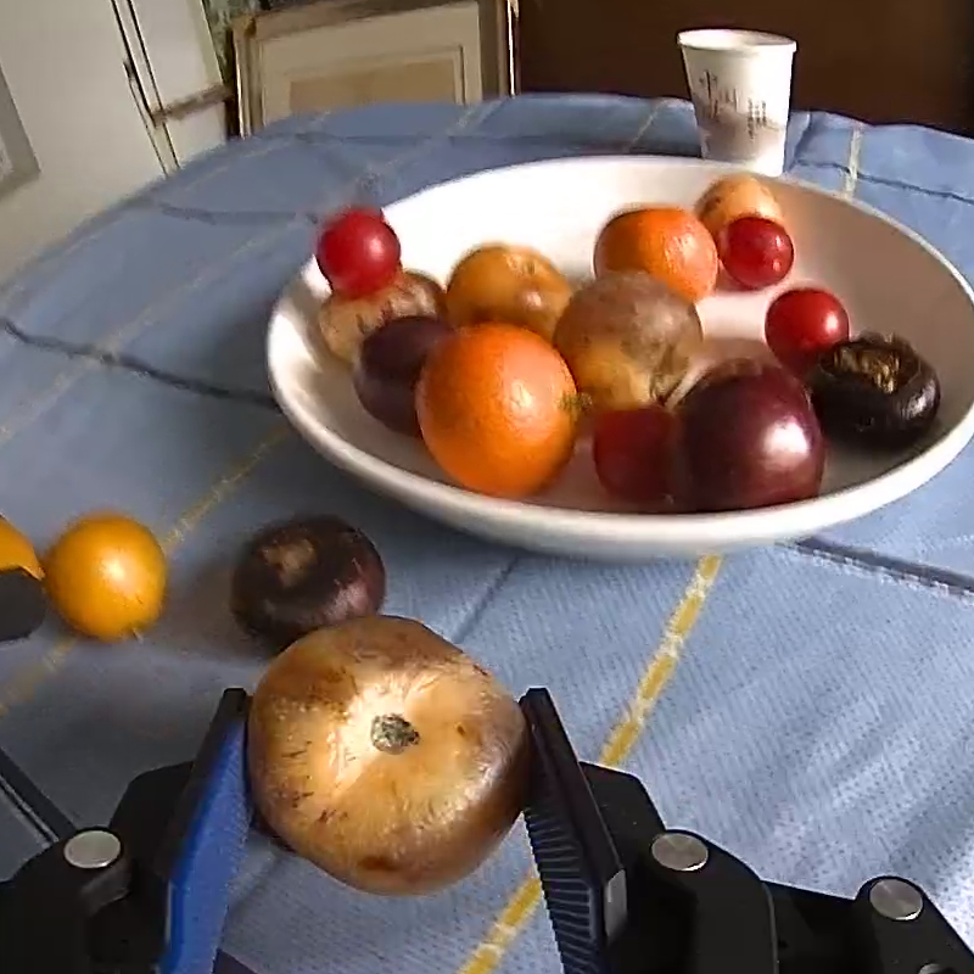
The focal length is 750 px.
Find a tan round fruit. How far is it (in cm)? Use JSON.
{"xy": [387, 746], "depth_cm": 10.5}
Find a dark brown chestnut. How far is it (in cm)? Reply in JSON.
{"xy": [313, 571], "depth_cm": 18.6}
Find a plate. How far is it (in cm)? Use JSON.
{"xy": [895, 285], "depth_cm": 22.8}
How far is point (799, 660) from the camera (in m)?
0.159
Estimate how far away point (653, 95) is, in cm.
106.5
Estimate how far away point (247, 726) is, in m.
0.110
